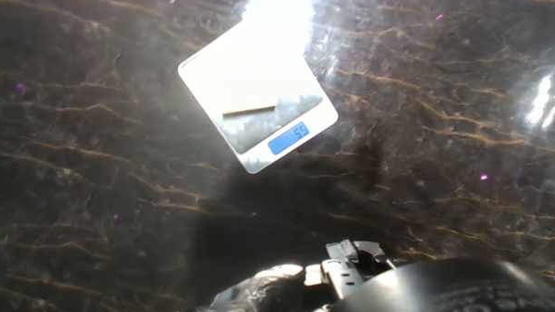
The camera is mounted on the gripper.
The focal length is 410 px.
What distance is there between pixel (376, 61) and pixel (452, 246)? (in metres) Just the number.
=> 0.210
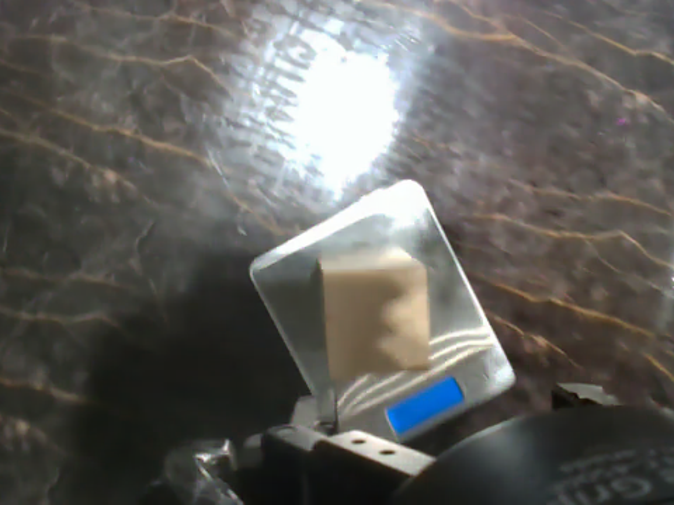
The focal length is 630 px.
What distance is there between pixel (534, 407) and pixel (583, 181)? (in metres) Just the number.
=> 0.133
